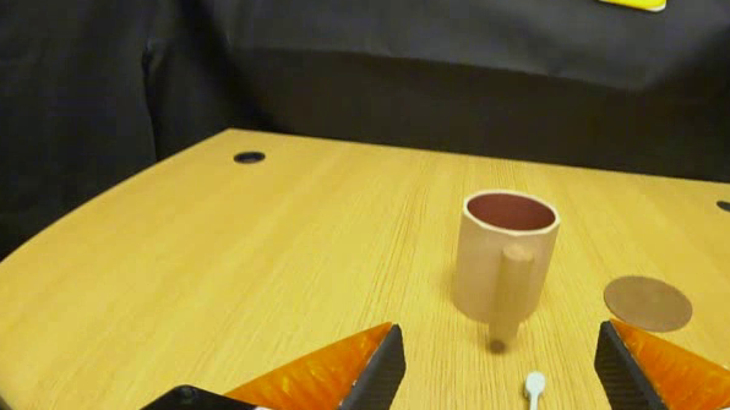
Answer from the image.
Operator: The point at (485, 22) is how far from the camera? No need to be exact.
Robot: 21 inches
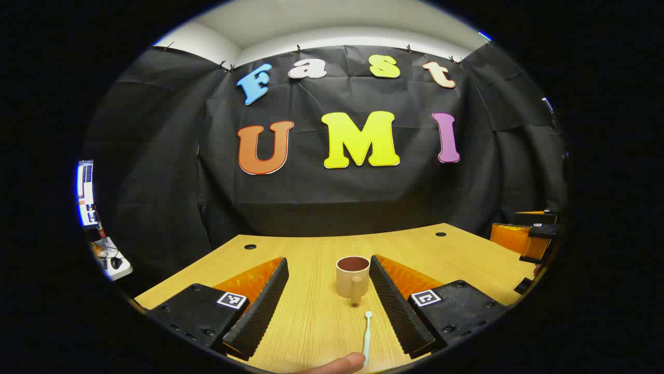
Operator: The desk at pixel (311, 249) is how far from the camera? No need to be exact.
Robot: 22 inches
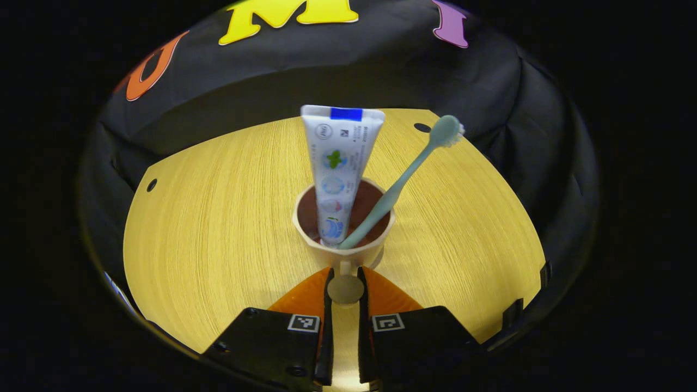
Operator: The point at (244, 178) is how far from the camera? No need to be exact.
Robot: 11 inches
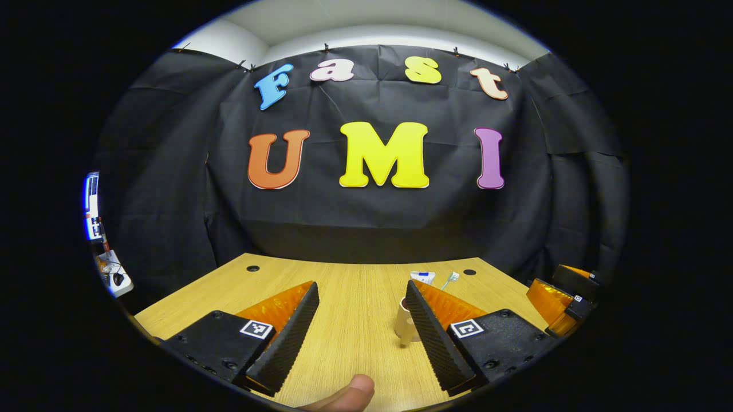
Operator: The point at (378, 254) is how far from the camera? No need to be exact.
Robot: 23 inches
